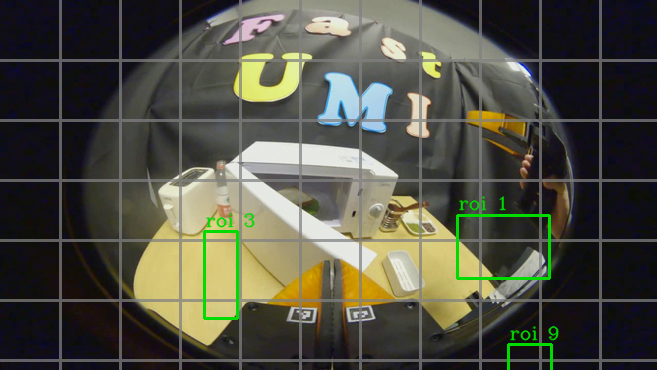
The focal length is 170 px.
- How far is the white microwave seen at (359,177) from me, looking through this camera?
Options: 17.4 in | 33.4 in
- 17.4 in
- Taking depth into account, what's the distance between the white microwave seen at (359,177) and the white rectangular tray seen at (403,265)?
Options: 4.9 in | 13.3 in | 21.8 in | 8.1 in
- 13.3 in
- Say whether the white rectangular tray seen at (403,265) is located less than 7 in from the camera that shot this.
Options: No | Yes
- No
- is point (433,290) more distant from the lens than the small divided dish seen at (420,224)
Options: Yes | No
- No
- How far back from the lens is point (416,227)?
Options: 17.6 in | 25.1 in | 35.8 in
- 25.1 in
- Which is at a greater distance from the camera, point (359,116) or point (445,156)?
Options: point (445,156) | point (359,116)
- point (445,156)
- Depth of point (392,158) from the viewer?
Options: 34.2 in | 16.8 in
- 34.2 in
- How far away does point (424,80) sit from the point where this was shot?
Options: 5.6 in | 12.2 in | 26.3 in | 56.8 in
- 26.3 in
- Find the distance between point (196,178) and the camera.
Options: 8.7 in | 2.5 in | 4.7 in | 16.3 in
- 16.3 in
